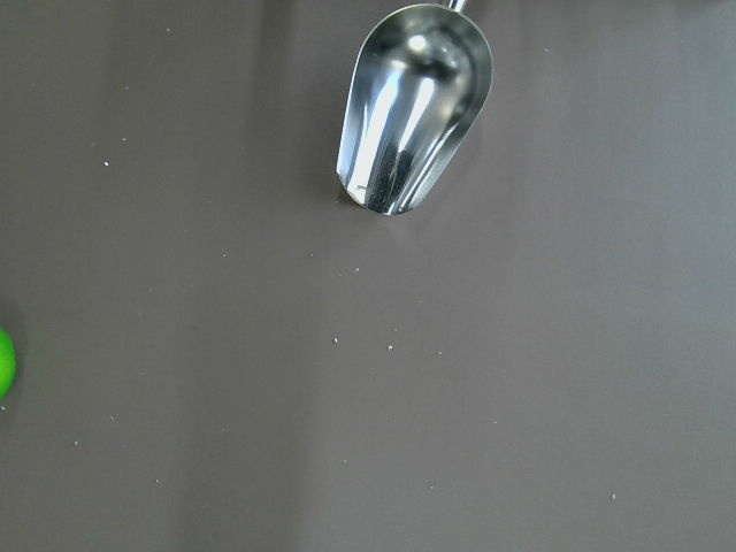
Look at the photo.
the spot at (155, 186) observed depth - 41.2 centimetres
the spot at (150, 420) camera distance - 39.3 centimetres
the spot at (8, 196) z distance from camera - 41.4 centimetres
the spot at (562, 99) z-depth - 41.3 centimetres
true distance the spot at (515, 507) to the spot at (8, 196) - 45.0 centimetres
